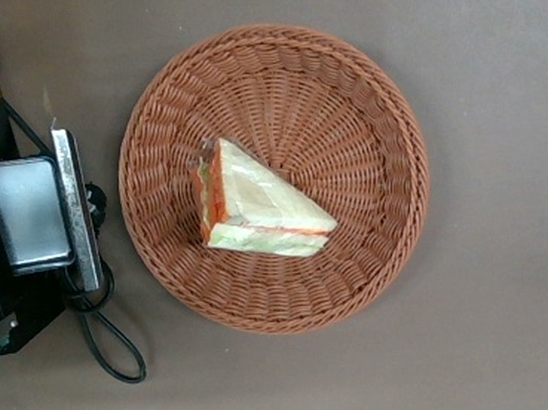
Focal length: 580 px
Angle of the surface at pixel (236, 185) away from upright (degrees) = 18
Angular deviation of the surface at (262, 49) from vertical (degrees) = 29
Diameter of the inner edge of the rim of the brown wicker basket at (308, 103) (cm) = 27.5
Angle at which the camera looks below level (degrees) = 78
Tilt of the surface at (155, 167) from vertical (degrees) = 33
